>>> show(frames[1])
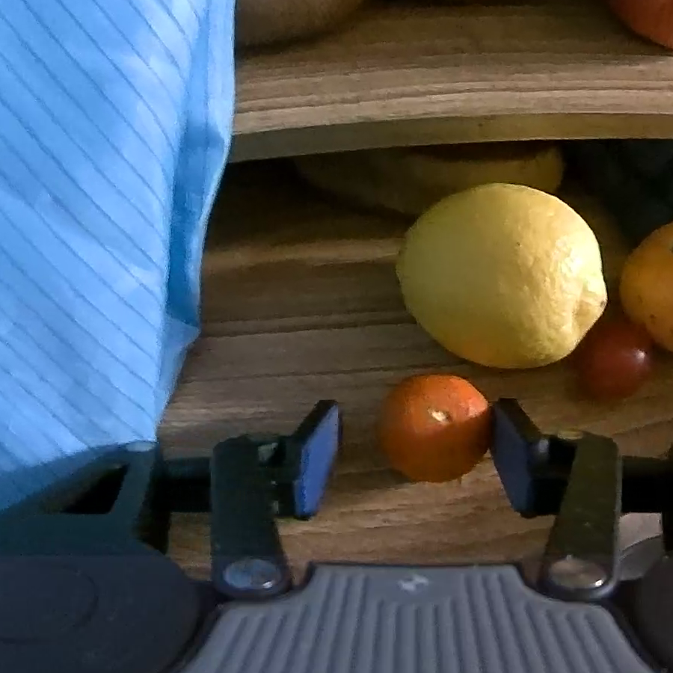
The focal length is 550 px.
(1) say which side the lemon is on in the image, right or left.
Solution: Right.
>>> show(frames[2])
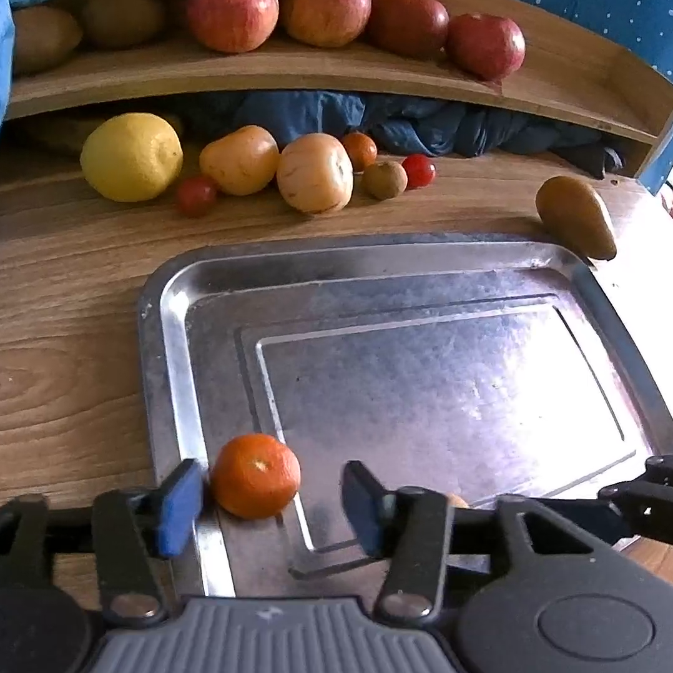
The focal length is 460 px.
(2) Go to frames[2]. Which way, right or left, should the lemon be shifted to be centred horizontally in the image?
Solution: Right.
